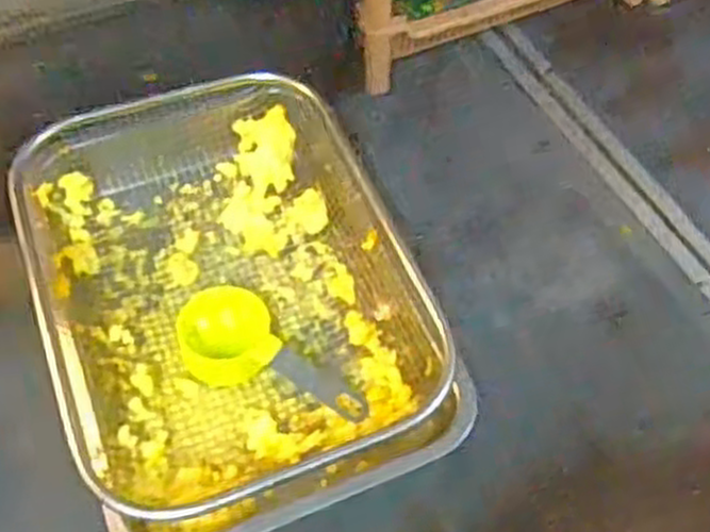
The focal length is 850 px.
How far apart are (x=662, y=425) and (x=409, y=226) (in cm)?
21.5

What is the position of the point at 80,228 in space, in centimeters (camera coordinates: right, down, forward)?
(-18.6, -2.6, 58.5)

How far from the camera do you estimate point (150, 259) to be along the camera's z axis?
59.5cm

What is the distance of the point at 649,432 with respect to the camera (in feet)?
1.67

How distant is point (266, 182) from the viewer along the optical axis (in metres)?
0.62

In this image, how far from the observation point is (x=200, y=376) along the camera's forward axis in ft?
1.75

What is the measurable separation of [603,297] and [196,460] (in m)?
0.28

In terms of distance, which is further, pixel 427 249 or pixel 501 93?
pixel 501 93

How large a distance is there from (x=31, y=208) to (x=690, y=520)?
0.44m

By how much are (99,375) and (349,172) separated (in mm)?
202

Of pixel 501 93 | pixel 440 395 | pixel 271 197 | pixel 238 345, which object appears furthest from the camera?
pixel 501 93

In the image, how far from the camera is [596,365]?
54.0 centimetres

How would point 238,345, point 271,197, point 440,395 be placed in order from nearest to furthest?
point 440,395 → point 238,345 → point 271,197

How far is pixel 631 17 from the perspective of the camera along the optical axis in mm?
751

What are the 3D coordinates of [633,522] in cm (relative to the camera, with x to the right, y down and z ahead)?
(15.7, 14.5, 47.3)

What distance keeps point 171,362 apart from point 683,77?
49.8 centimetres

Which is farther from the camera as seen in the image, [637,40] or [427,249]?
[637,40]

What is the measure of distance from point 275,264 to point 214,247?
1.82 inches

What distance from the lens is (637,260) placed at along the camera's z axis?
584 millimetres

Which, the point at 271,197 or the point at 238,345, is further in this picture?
the point at 271,197

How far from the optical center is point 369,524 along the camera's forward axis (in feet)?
1.57

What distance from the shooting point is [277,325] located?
0.56 m

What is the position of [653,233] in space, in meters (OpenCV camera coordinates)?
(0.213, -0.023, 0.594)
